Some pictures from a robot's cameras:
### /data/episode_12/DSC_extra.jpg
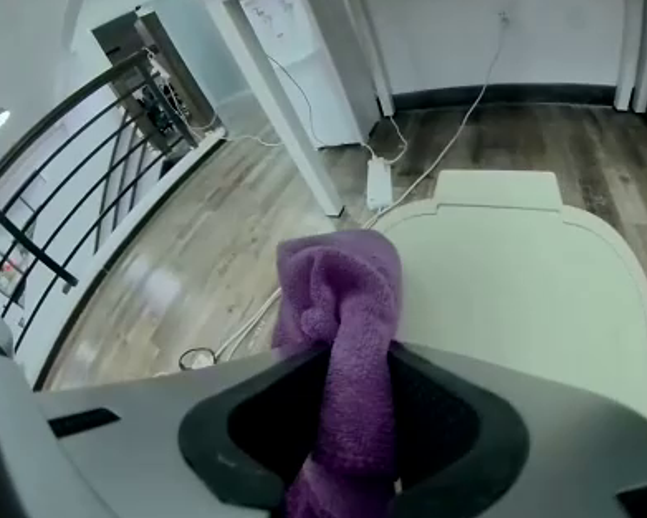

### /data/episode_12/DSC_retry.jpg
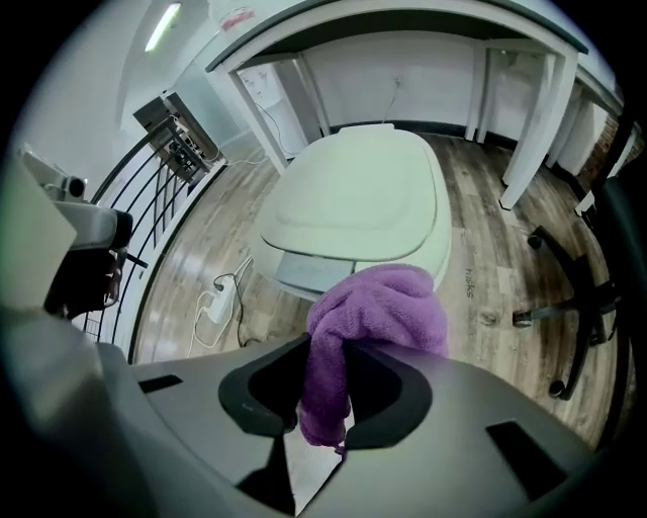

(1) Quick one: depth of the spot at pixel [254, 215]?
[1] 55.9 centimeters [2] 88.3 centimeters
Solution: 2
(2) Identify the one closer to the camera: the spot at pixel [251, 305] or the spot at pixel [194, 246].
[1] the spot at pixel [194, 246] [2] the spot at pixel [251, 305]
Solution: 2
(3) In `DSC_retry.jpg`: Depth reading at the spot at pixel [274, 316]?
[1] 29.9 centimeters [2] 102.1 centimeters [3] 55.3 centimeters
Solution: 3
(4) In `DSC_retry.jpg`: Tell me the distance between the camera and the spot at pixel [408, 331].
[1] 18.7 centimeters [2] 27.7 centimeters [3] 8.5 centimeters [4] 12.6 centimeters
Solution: 3
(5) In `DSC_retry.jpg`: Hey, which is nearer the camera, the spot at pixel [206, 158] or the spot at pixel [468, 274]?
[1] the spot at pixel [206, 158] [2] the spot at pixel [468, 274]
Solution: 2
